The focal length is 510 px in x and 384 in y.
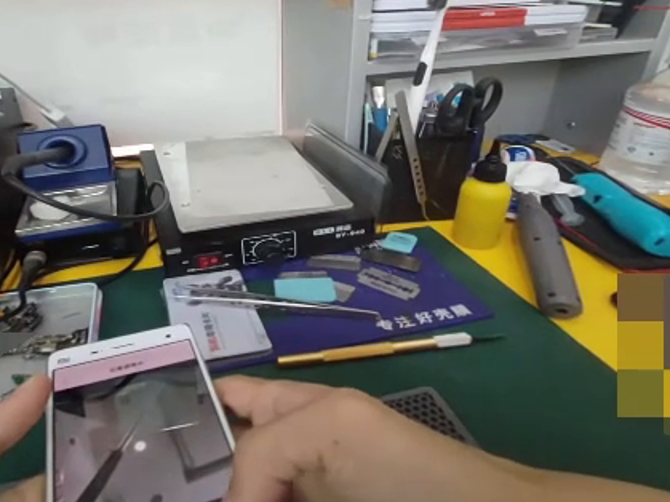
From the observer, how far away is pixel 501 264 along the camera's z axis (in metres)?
0.426

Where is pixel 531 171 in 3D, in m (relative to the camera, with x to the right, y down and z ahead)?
(0.173, -0.096, 0.483)

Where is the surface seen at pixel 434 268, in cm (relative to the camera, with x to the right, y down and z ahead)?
(7.0, 1.3, 41.0)

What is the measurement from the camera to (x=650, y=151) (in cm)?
49.7

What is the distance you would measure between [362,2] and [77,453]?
381mm

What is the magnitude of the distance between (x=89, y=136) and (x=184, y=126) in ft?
0.564

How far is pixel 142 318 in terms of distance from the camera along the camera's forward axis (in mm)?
355

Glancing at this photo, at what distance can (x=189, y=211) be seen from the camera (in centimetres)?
36.8

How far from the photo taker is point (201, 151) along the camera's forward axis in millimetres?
465

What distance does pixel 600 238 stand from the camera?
44.9 centimetres

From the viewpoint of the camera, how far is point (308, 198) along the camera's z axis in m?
0.388

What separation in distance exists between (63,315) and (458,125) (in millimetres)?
331

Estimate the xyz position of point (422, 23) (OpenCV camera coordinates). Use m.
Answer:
(0.072, -0.228, 0.366)

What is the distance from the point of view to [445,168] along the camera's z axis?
0.436m

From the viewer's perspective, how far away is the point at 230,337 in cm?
33.4

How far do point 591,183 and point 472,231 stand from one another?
5.30 inches
